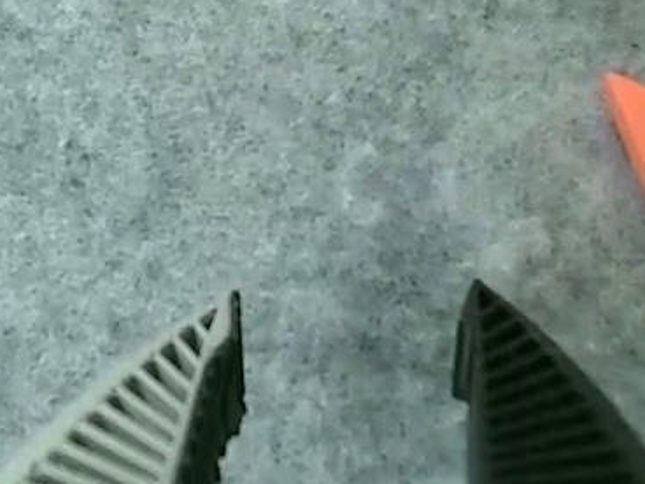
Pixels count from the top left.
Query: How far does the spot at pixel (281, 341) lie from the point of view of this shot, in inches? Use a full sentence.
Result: The z-distance from the camera to the spot at pixel (281, 341) is 6.6 inches.
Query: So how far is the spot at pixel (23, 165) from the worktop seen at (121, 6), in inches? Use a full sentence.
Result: In the real scene, the spot at pixel (23, 165) and the worktop seen at (121, 6) are separated by 1.7 inches, point to point.
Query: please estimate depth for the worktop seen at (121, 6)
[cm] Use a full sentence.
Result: The z-distance from the camera to the worktop seen at (121, 6) is 18.8 centimeters.
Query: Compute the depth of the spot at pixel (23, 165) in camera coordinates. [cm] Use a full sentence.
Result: From where the picture was taken, the spot at pixel (23, 165) is about 18.4 centimeters away.
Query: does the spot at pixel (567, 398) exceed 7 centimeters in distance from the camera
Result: Yes.
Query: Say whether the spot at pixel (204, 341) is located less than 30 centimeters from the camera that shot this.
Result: Yes.
